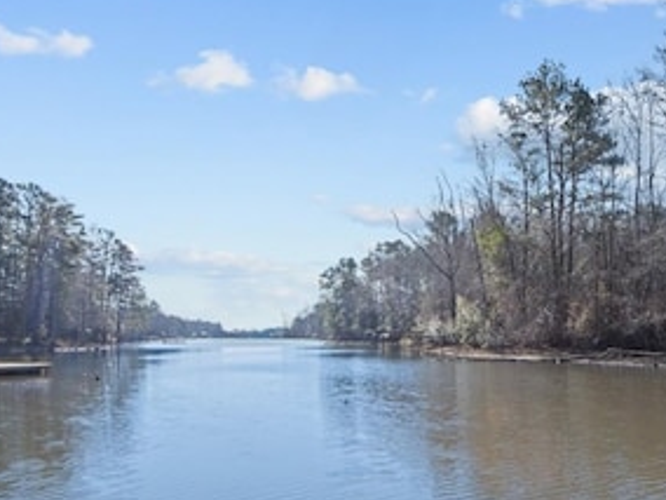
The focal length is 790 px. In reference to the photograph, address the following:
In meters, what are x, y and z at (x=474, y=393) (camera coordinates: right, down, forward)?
(4.09, 4.11, 21.92)

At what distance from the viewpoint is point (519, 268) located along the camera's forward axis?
47464 millimetres

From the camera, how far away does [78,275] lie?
7935cm

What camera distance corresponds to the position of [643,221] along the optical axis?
44234 mm

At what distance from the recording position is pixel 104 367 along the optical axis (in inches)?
1740

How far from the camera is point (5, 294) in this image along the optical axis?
67.7 metres

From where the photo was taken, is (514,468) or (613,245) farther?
(613,245)

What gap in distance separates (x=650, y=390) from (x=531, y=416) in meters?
6.11

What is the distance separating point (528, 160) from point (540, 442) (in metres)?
36.0

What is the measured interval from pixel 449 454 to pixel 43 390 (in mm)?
18716

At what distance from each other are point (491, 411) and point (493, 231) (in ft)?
113

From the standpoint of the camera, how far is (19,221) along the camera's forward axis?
221ft

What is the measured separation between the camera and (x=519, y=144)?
4640cm

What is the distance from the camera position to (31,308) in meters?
69.5

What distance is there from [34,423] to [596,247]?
32.7m

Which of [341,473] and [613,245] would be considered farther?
[613,245]

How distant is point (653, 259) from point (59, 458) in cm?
3156

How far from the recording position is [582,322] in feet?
129

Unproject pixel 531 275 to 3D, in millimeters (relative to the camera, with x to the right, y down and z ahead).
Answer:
(11848, 1582, 45833)

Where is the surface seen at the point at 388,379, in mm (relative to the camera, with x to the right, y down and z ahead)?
(2132, 4896, 29203)
